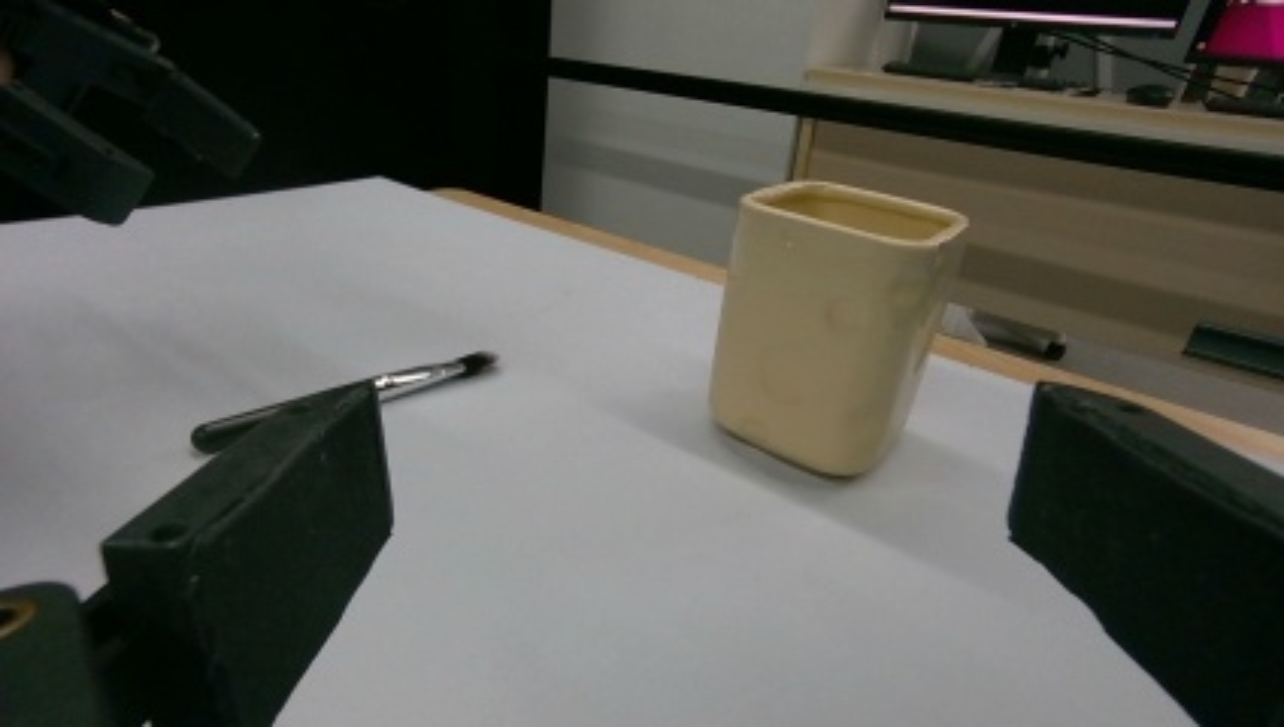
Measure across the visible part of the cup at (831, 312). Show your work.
True span ≈ 13.1 cm
Edges: (797, 461), (860, 190)
Apparent span = sqrt((860 - 797)^2 + (461 - 190)^2) = 278 px
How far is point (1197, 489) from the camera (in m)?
0.067
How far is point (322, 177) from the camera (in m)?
1.371
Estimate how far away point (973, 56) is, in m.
1.828
